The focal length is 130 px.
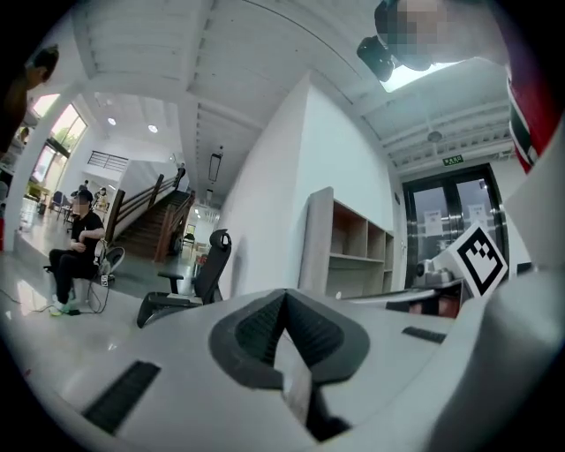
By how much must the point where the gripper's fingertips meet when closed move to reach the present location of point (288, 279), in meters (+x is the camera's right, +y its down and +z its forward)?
(0.008, 0.158, 0.392)

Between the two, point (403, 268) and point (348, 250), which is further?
point (403, 268)

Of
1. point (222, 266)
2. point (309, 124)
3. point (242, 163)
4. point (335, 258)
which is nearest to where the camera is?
point (335, 258)

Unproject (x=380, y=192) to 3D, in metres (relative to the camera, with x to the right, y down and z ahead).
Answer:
(0.942, -0.327, 1.122)

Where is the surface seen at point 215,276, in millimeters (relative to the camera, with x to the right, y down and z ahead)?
(-457, 340, 800)

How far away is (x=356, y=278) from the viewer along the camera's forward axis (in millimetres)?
745

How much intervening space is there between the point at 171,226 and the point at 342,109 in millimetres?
3661

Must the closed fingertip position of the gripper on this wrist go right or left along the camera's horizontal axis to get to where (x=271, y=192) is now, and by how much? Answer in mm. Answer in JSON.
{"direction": "left", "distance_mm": 85}

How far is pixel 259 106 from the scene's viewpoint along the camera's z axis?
136.3 cm

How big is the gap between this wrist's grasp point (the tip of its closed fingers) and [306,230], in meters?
0.456

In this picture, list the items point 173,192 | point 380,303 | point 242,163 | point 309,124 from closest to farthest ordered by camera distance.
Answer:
point 380,303, point 309,124, point 242,163, point 173,192

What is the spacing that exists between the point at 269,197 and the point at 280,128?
710mm

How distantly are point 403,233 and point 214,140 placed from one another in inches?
146.19

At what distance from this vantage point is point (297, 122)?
729mm

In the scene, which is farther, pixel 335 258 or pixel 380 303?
pixel 335 258

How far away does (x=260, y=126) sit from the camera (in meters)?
1.663

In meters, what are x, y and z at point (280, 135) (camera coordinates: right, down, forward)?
(-0.031, -0.727, 0.943)

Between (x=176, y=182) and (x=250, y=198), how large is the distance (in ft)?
18.533

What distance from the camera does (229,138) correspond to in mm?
2026

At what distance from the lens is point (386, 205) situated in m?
1.186

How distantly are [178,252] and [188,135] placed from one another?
313.1 cm

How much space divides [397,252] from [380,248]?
1224mm

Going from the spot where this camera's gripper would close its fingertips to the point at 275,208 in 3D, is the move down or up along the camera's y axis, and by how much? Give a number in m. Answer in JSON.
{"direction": "up", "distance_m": 0.142}

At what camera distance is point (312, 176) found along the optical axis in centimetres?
62.1

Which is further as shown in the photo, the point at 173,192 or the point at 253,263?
the point at 173,192

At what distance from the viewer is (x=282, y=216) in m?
0.599

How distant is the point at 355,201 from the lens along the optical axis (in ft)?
2.699
